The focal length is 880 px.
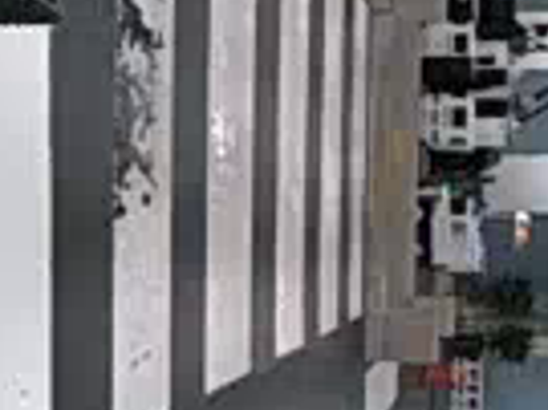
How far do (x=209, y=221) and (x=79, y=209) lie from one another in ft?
3.09

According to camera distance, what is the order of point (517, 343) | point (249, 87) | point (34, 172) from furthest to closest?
point (517, 343)
point (249, 87)
point (34, 172)

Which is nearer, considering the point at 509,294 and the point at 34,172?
the point at 34,172

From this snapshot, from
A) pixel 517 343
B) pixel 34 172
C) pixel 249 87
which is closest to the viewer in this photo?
pixel 34 172

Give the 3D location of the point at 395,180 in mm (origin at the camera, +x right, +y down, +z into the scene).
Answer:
(1026, -197, 7308)

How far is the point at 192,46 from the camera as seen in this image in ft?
9.92

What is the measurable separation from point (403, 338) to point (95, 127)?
4.69 meters

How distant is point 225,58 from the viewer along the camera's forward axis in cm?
336.8

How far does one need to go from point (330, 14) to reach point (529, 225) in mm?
9011

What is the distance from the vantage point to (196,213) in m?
3.09

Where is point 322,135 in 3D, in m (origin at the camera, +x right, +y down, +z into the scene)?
(0.288, -0.383, 5.022)

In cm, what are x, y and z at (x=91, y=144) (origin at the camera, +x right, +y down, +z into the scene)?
(-45.3, -15.0, 233.6)

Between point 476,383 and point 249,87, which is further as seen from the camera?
point 476,383

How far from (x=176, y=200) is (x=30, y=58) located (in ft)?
7.59

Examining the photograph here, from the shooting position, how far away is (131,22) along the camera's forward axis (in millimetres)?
2575

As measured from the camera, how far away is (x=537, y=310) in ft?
44.49

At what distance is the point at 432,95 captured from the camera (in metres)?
9.21

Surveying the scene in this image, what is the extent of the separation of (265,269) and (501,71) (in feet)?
21.29

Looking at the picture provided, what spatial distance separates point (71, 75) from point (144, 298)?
0.73 m

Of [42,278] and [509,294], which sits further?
[509,294]

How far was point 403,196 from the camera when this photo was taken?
7443mm

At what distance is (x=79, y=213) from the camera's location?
7.451 ft

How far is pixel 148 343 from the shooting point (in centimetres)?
267.7
